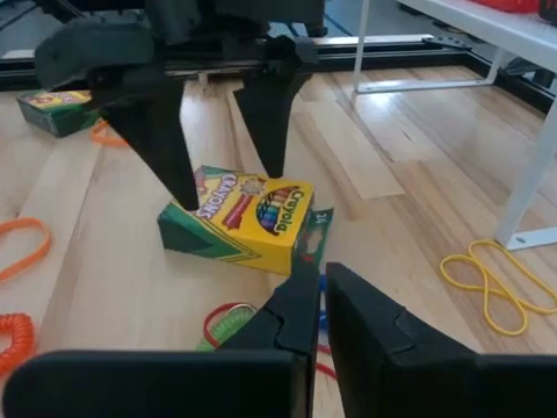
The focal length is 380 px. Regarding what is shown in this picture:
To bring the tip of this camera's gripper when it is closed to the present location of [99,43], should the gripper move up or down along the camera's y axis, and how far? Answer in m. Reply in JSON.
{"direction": "up", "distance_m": 0.087}

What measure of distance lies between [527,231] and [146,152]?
11.11 inches

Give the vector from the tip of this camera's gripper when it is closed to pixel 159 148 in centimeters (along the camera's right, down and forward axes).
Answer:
(-7.8, -5.2, 9.6)

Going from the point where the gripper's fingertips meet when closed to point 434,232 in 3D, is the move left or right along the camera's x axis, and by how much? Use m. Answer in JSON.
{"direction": "right", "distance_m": 0.107}

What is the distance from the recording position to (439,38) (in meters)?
0.632

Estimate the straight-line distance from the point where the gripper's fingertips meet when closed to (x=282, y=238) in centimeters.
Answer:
13.5

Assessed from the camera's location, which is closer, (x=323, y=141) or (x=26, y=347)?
(x=26, y=347)

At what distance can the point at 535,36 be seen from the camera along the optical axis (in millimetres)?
224

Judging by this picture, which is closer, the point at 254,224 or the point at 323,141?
the point at 254,224

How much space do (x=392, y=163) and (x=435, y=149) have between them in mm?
59

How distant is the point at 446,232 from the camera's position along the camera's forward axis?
28.8 centimetres

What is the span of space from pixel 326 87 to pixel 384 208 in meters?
0.266

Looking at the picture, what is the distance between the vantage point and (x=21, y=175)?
1.136ft

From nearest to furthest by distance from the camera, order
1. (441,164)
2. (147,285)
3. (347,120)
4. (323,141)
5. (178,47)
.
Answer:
(178,47), (147,285), (441,164), (323,141), (347,120)

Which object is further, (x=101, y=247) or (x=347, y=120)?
(x=347, y=120)

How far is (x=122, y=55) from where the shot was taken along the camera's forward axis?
164 millimetres

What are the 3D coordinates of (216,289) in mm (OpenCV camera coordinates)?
(-40, 52, 245)

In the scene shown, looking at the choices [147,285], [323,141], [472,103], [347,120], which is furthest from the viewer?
[472,103]

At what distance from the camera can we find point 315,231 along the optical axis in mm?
281

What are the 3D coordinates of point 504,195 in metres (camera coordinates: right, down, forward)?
(0.201, -0.012, 0.325)

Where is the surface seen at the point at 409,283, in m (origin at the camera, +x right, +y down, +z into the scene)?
(0.087, 0.050, 0.248)

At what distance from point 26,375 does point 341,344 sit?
6.8 cm

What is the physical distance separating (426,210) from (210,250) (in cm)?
17.9

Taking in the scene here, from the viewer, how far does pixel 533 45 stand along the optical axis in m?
0.220

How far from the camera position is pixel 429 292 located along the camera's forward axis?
0.796 ft

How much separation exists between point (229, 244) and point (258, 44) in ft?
0.445

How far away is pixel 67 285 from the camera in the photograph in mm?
249
